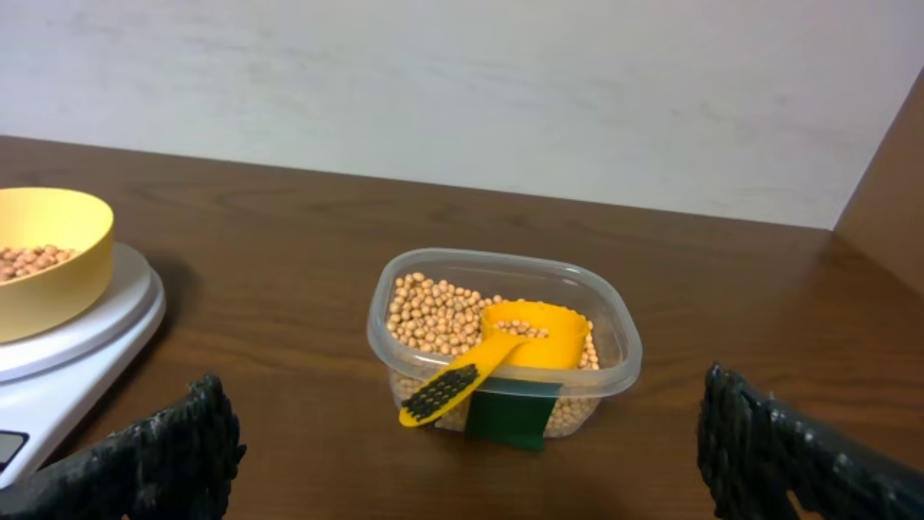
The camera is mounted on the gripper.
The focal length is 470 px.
From the fingertips, the distance to the bowl at (49, 215) comes to 35 cm.
The fingertips would draw level with the scoop at (537, 353) after a forward move of 15 cm.
The lateral correction needed for the scoop at (537, 353) is to the right.
